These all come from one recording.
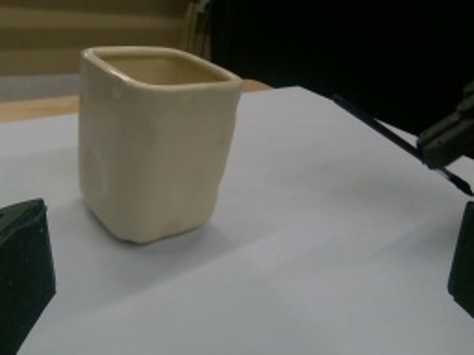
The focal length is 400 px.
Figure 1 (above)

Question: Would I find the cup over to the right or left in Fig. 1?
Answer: left

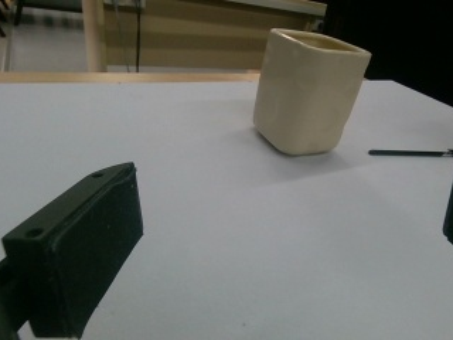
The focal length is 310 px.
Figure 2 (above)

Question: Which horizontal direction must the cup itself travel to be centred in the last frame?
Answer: left

